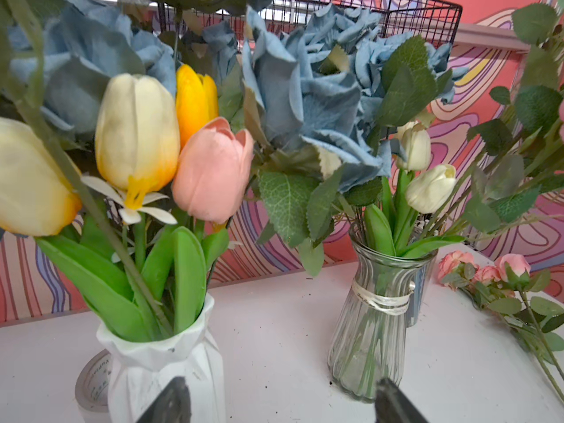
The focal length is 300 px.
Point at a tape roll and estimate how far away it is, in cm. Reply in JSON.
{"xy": [94, 378], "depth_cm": 37.2}
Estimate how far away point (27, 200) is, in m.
0.103
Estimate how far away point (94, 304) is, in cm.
15.1
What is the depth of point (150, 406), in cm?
7.9
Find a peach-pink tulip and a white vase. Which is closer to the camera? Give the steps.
Peach-pink tulip: pixel (215, 158), depth ≈ 12.8 cm
White vase: pixel (148, 363), depth ≈ 17.1 cm
Compare the depths: 12.8 < 17.1
Closer: peach-pink tulip
